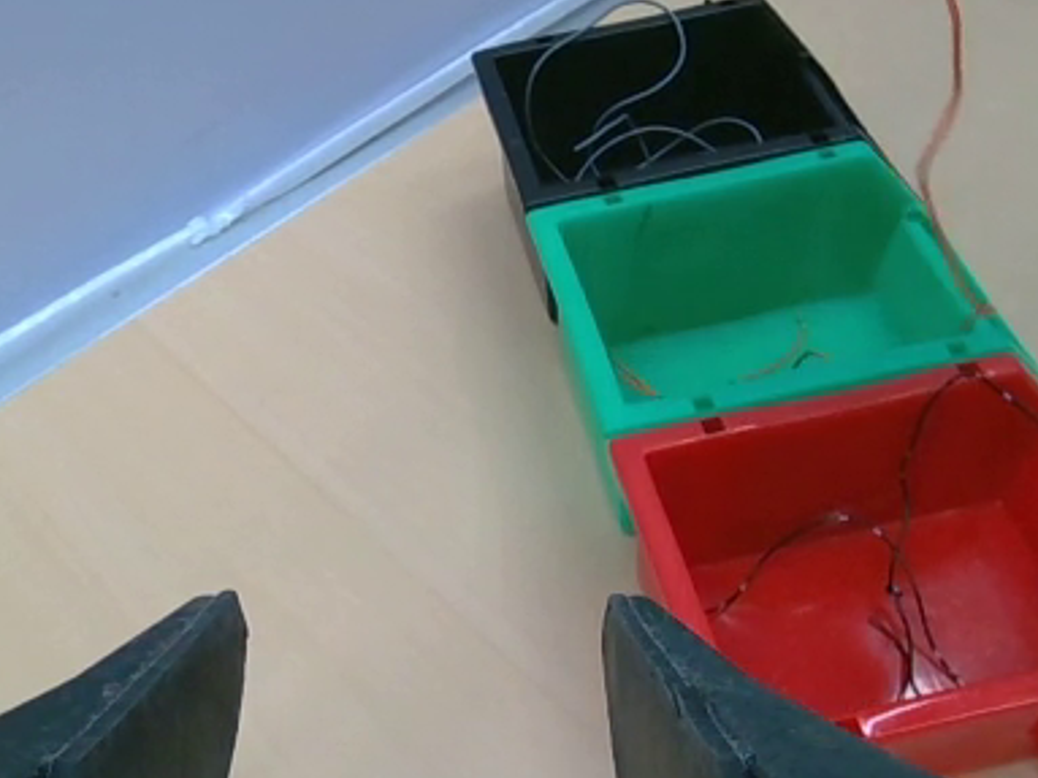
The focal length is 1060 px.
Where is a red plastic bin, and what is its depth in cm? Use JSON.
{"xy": [903, 551], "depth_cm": 39.7}
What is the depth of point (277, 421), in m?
0.47
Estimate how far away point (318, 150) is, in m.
0.60
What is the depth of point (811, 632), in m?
0.38
